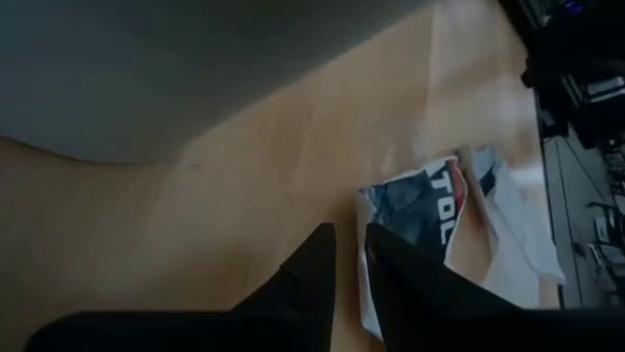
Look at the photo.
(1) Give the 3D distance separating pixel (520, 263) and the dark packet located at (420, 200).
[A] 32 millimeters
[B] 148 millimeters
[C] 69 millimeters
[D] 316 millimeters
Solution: B
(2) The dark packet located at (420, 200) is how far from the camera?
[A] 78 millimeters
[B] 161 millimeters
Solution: B
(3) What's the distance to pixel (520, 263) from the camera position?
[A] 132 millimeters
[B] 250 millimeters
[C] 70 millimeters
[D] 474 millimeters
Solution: B
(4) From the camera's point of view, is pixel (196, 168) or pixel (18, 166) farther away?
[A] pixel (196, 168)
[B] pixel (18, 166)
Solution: A
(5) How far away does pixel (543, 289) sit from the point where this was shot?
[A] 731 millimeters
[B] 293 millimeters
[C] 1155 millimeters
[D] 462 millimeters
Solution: B
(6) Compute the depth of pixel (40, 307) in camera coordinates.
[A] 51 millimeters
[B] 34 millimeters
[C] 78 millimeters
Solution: C
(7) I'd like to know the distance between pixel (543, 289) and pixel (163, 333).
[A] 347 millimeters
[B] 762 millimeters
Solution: A
